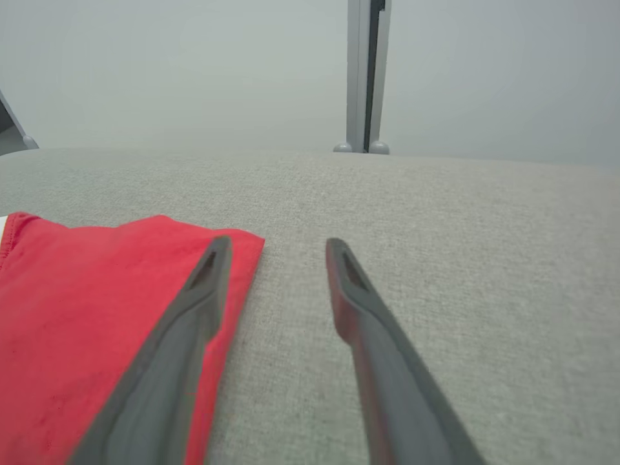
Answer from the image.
Between the spot at pixel (285, 316) and the garment located at (51, 323), how far is it?
Options: 121 mm | 245 mm | 349 mm | 172 mm
121 mm

The spot at pixel (285, 316) closer than 400 mm to the lens?
Options: Yes | No
Yes

Compute the depth of the spot at pixel (64, 438) in camera coordinates.
Options: 364 mm | 247 mm | 168 mm | 114 mm
114 mm

Measured from the camera, is the spot at pixel (314, 344) farther than the spot at pixel (503, 235)?
Options: No | Yes
No

depth from camera for the garment located at (51, 323)
Options: 147 mm | 85 mm
147 mm

Which lies at the greater depth: the spot at pixel (347, 74) or the spot at pixel (170, 282)?
Options: the spot at pixel (347, 74) | the spot at pixel (170, 282)
the spot at pixel (347, 74)

What's the depth of the spot at pixel (165, 177) in this frame?
Options: 587 mm | 331 mm | 1042 mm
331 mm

